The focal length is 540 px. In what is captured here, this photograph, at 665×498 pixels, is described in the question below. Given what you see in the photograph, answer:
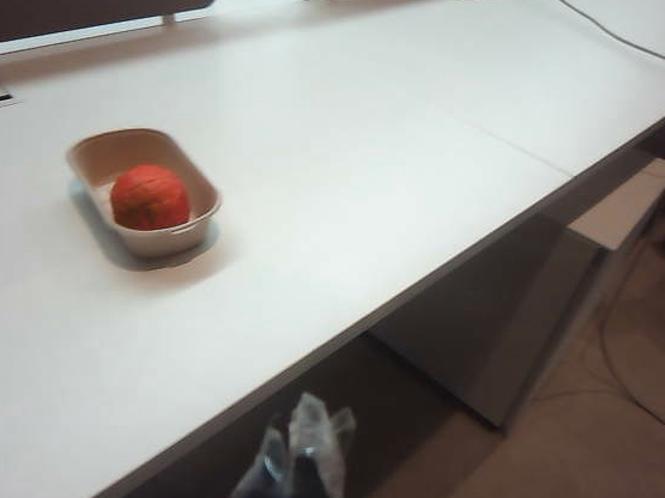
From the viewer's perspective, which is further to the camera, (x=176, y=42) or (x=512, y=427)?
(x=512, y=427)

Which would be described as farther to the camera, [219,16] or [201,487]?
[201,487]

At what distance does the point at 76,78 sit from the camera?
2.589 feet

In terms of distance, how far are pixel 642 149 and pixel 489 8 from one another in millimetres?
468

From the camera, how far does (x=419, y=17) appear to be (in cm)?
116.9

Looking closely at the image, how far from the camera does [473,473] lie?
122.6cm

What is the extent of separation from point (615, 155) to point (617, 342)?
94.4cm

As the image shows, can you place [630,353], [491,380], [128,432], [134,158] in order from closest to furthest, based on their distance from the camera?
[128,432] < [134,158] < [491,380] < [630,353]

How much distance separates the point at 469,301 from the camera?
1.132 m

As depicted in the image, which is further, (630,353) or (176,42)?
(630,353)

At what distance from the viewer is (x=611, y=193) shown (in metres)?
0.999

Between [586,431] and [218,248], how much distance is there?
3.834ft

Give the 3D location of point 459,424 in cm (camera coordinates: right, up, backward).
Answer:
(30.7, -42.4, -131.7)

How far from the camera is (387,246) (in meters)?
0.590

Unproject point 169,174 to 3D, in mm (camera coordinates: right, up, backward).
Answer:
(-159, 73, -534)

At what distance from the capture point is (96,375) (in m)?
0.433

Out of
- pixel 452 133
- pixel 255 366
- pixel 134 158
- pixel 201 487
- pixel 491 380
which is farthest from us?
pixel 491 380

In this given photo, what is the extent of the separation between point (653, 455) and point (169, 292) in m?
1.310

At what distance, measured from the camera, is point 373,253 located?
57.8cm

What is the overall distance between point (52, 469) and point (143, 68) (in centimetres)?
63.6

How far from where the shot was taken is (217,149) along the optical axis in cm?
69.5

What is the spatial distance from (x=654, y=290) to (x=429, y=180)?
143.7cm

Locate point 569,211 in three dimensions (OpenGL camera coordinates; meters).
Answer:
(0.411, 0.065, -0.940)
